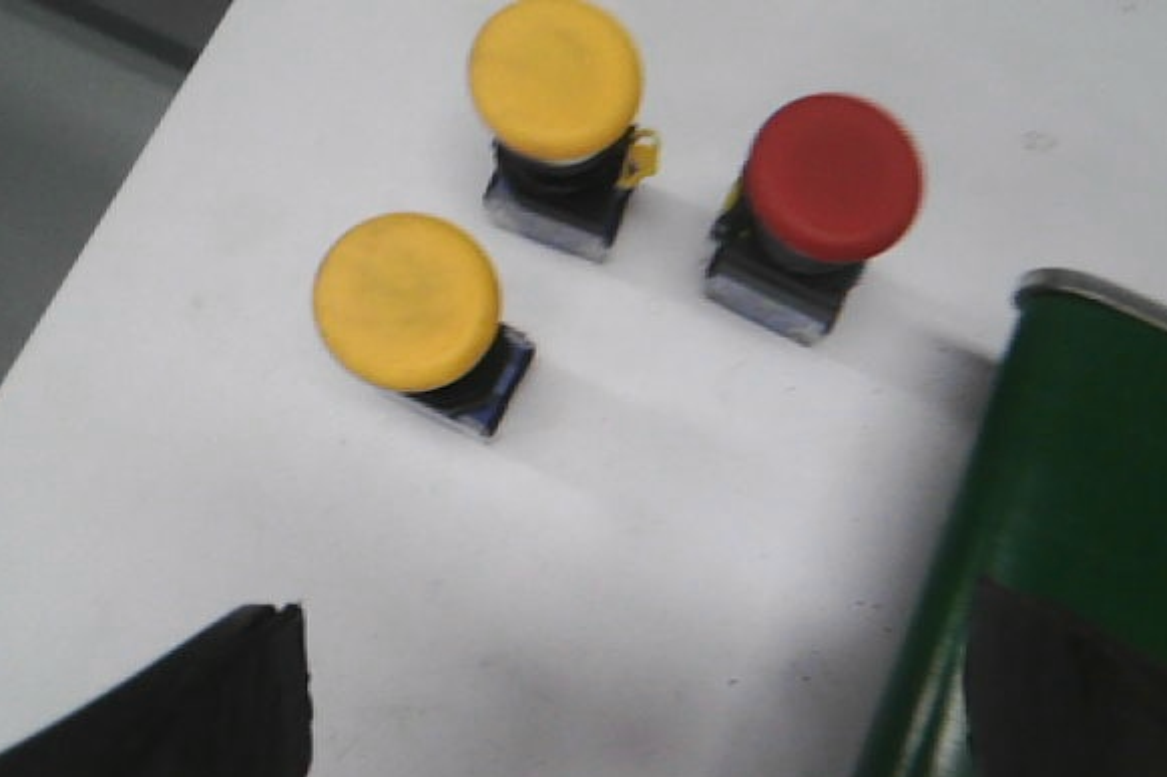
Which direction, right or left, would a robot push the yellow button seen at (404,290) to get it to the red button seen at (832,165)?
right
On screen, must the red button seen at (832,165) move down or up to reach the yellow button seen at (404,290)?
down
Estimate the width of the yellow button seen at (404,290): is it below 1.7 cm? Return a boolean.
false
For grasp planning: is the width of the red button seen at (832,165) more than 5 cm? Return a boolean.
false
